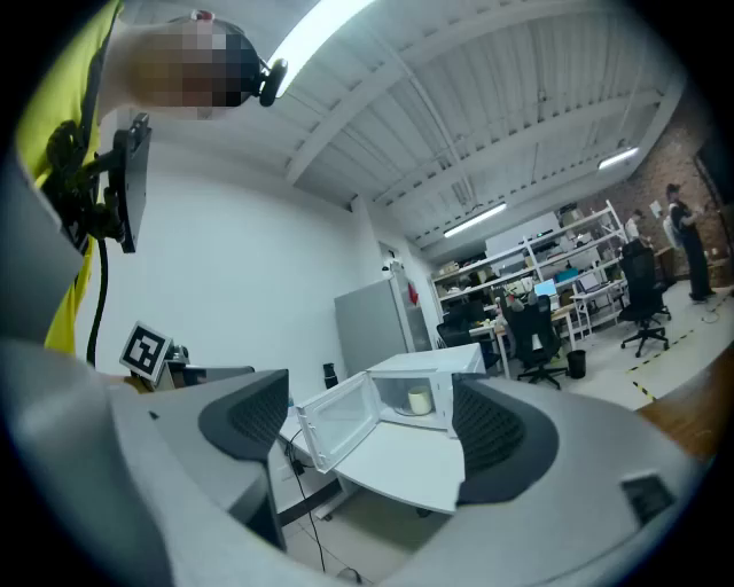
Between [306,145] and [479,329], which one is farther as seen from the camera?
[479,329]

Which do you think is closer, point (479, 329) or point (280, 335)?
point (280, 335)

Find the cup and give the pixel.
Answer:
[420, 401]

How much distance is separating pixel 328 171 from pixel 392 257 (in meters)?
1.26

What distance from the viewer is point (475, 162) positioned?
1.63 m

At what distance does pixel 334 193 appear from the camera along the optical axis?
6.656ft

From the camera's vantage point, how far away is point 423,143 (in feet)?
4.93

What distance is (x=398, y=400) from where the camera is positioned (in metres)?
0.79

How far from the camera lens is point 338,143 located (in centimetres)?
137.9

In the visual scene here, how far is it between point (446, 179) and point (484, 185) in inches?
37.63

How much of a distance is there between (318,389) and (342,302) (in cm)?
66.1

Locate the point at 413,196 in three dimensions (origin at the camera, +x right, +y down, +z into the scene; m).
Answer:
(0.634, -1.348, 2.220)

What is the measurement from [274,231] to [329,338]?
38.29 inches

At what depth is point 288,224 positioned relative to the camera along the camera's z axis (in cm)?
137.6

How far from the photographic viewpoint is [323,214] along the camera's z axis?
1.76 metres

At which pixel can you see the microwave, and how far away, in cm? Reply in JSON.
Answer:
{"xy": [437, 365], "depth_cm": 55.9}

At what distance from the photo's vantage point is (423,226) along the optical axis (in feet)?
10.73

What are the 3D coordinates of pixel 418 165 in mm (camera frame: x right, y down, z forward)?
(607, -1551, 1802)

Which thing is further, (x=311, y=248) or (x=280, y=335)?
(x=311, y=248)
